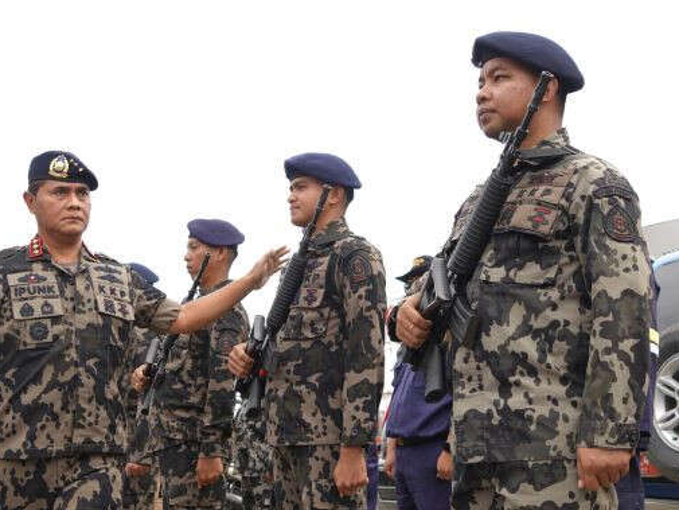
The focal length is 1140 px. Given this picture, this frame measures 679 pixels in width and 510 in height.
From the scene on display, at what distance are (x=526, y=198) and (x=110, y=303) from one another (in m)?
2.12

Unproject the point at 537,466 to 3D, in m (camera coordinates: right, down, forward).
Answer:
(0.55, 0.59, 3.14)

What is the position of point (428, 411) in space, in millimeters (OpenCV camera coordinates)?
(512, 899, 6523)

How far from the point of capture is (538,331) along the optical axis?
3.30 meters

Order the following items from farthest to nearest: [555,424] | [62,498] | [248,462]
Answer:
[248,462], [62,498], [555,424]

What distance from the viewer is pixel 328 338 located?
4923 millimetres

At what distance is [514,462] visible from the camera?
317 centimetres

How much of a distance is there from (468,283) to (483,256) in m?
0.10

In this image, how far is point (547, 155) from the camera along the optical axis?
3490mm

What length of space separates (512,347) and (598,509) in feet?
1.70

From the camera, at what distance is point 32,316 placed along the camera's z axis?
466 centimetres

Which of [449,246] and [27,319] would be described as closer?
[449,246]

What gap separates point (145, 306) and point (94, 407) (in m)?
0.54

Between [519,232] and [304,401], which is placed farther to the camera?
[304,401]

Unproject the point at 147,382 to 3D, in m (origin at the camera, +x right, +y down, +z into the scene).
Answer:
(-1.17, 0.78, 6.95)

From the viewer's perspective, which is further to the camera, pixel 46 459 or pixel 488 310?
pixel 46 459

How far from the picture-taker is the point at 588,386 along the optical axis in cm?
314

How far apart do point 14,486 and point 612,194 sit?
2.66 metres

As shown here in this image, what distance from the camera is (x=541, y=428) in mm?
3172

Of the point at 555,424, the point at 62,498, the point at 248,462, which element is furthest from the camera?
the point at 248,462

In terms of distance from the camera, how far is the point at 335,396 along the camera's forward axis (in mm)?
4762

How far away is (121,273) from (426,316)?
6.13ft

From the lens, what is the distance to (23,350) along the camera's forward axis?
4641 mm
